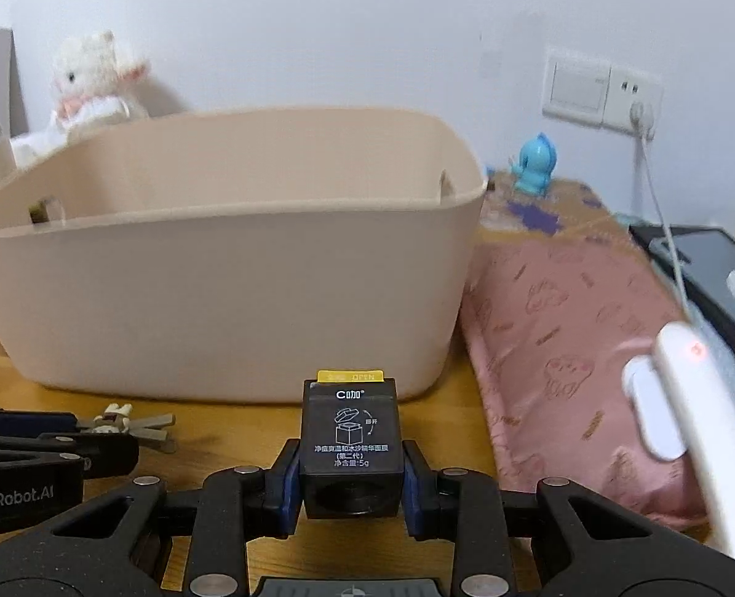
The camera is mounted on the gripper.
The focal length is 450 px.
the pink pillow @ (571, 345) vs the small black cube box @ (352, 450) closest = the small black cube box
camera range to the point at (360, 466) = 11.5 cm
line length the blue toy @ (534, 161) to the point at (327, 409) = 45.7 cm
the blue toy @ (534, 161) to the point at (723, 483) depth separation = 37.7 cm
the wall socket @ (601, 90) depth = 50.0 cm
depth offset the point at (126, 200) relative to the point at (323, 417) = 21.9 cm
